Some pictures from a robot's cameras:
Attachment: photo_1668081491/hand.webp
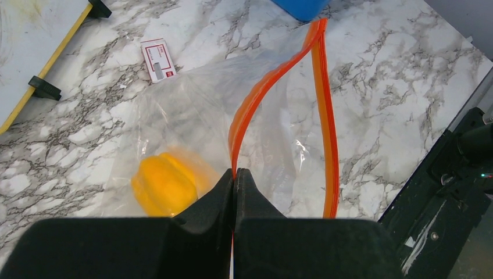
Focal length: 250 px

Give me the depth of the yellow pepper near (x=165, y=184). Estimated at 27.0cm.
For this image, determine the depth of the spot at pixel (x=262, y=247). Its depth is about 3.2cm.
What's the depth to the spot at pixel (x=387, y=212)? About 38.5cm from the camera.
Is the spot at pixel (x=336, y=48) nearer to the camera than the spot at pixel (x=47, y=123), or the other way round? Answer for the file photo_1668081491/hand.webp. The nearer one is the spot at pixel (x=47, y=123).
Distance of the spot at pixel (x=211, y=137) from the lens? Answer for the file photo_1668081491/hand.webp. The depth is 36.3cm.
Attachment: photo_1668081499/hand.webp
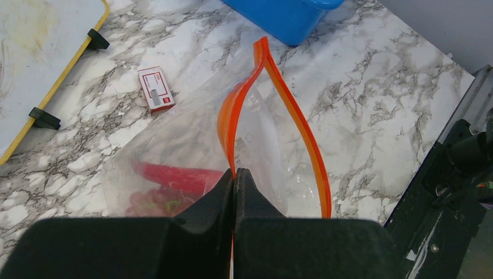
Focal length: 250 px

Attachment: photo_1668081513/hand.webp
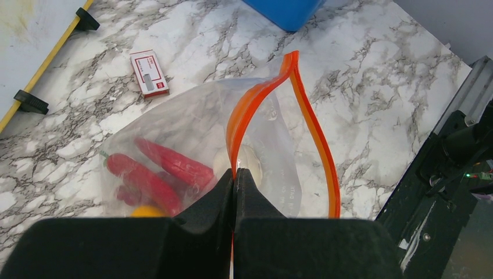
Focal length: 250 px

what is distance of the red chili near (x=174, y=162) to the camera I'd estimate 30.7cm.
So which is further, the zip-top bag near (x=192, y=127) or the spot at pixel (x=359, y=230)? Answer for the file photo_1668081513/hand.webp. It would be the zip-top bag near (x=192, y=127).
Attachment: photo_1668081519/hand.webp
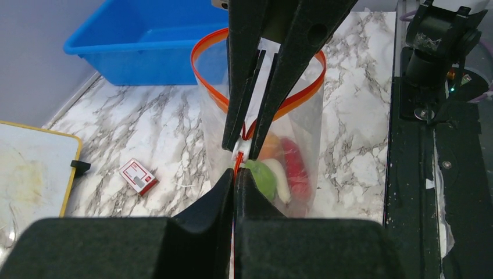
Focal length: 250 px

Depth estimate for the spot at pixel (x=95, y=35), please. 60.2cm.
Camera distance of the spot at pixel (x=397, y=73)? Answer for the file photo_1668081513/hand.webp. Depth: 51.1cm.
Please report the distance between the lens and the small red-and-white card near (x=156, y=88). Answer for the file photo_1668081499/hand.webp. 38.0cm from the camera.
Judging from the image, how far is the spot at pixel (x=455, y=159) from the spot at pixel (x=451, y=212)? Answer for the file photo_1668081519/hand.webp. Just about 8.7cm.
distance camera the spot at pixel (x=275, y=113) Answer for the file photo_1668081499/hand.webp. Around 42.4cm.
